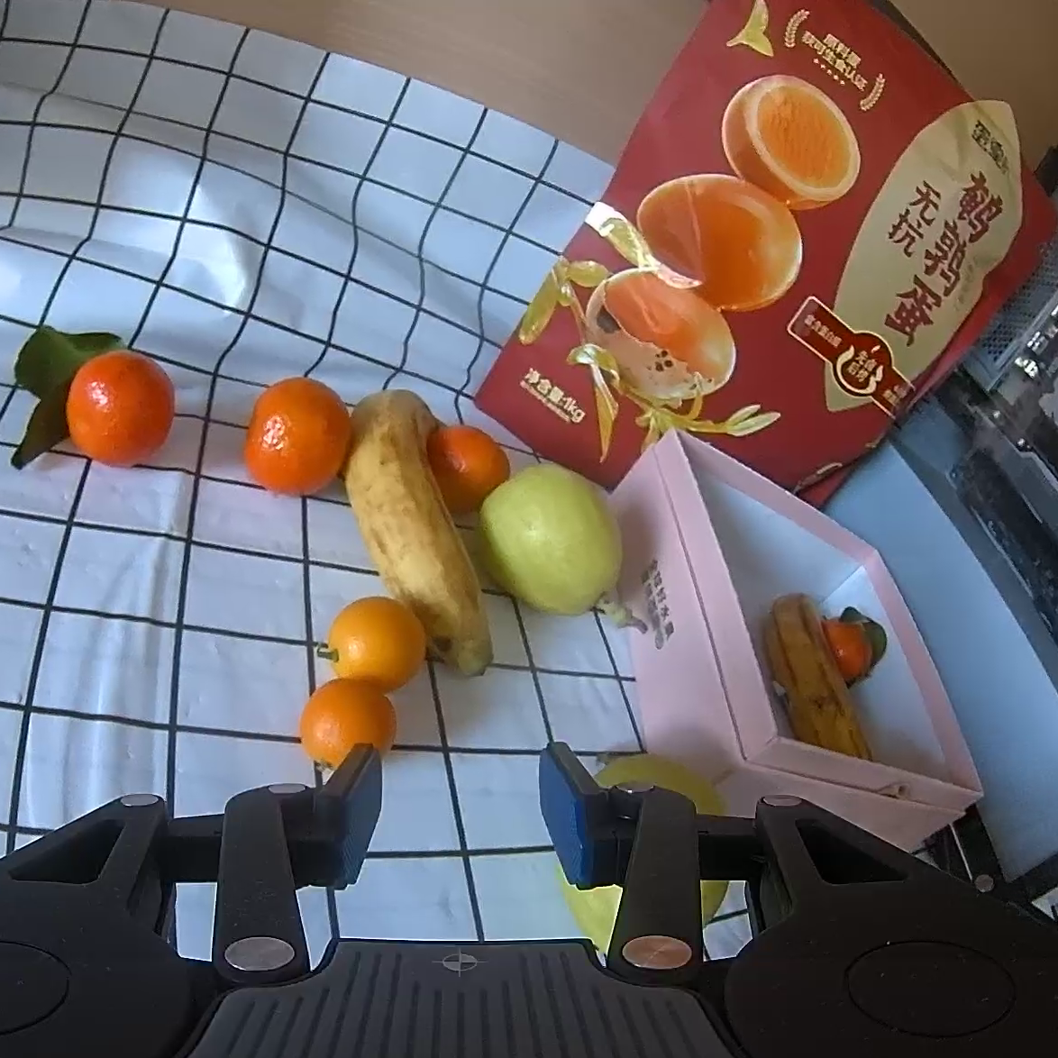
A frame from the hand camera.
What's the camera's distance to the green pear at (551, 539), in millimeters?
I'd estimate 268 mm.
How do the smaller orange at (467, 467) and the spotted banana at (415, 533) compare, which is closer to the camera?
Closer: the spotted banana
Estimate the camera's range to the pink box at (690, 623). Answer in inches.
Looks like 10.9 in.
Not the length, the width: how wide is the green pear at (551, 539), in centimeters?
That'd be about 5.8 cm.
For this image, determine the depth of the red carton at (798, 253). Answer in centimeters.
Close to 28.5 cm.
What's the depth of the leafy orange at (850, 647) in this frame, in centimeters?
36.6 cm.
